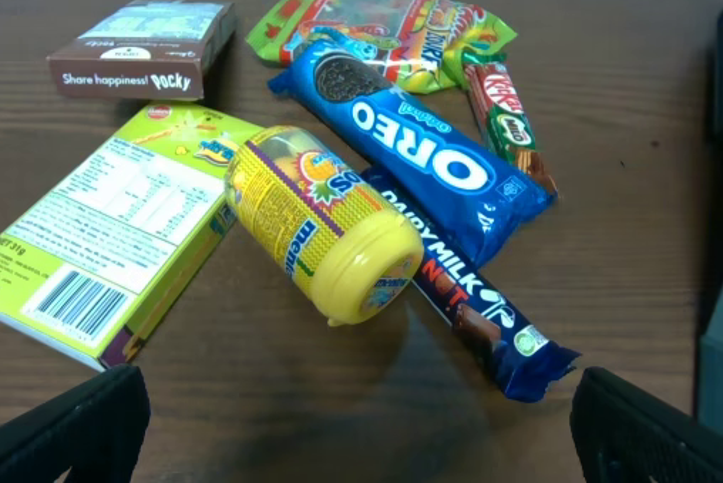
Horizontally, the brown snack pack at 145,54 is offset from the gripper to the left.
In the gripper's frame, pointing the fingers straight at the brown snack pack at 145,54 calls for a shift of 4.4 inches to the left and 1.8 inches up.
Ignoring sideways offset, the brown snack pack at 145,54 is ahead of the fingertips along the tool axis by 7.4 inches.
